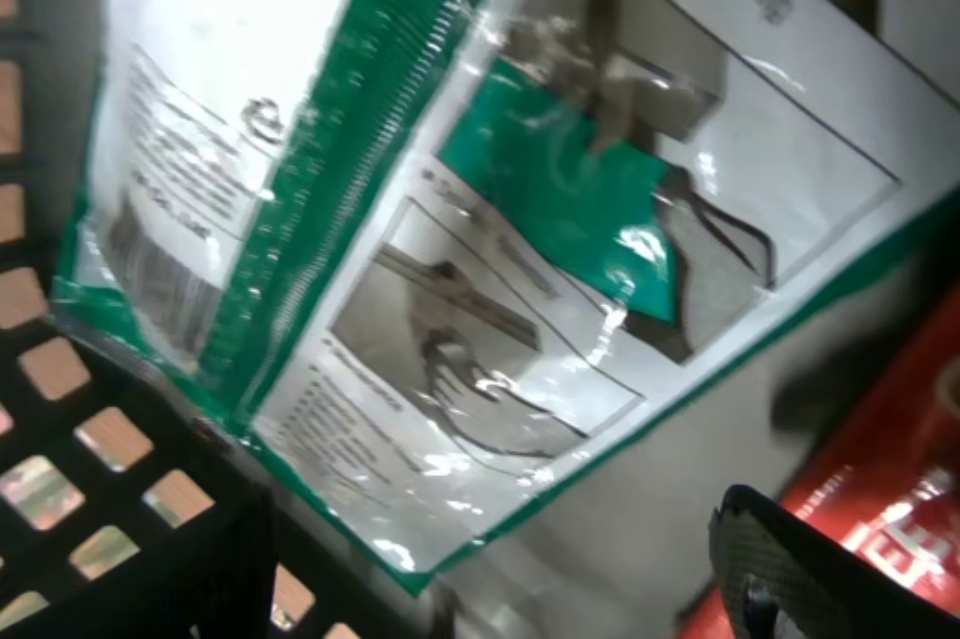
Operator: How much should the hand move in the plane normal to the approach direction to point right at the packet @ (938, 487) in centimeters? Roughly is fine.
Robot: 6cm right / 1cm up
